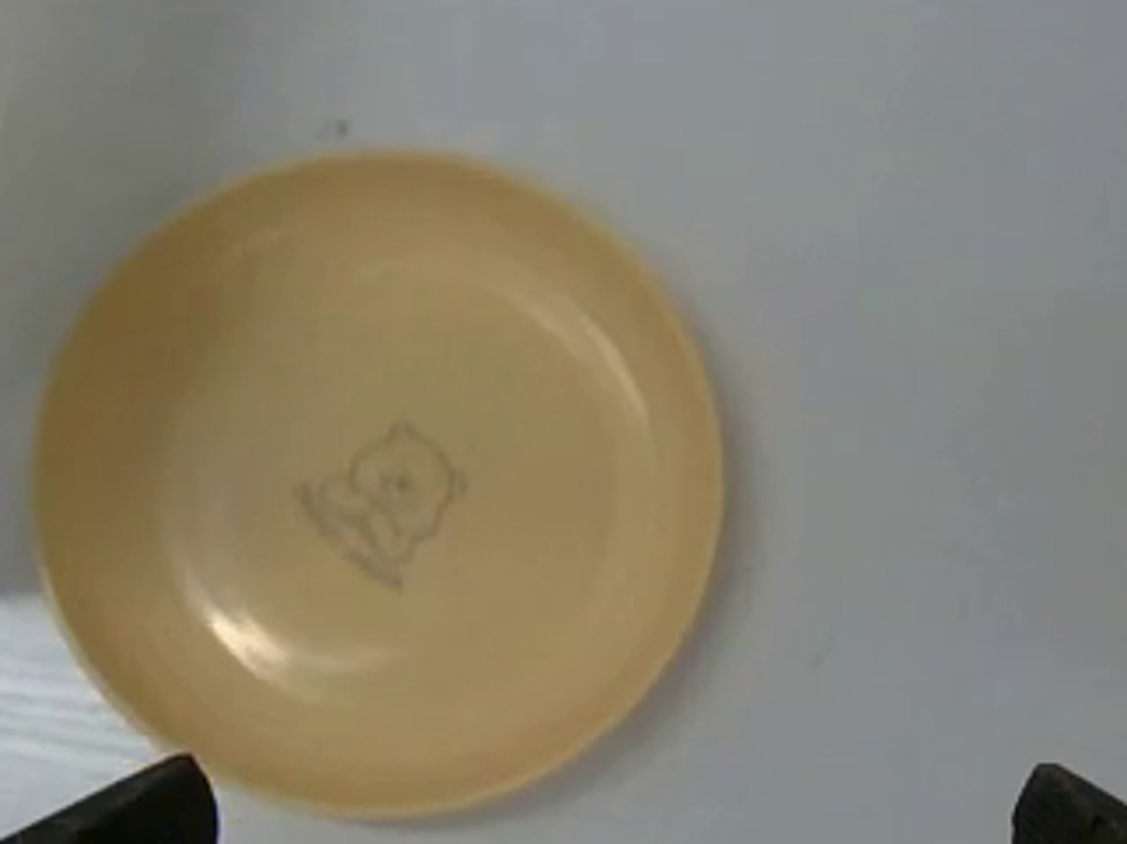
Prompt: Find the true width of the round plate at [379, 467].
Response: 7.9 in

Prompt: What distance separates the round plate at [379, 467] from the camera?
Response: 16.6 in

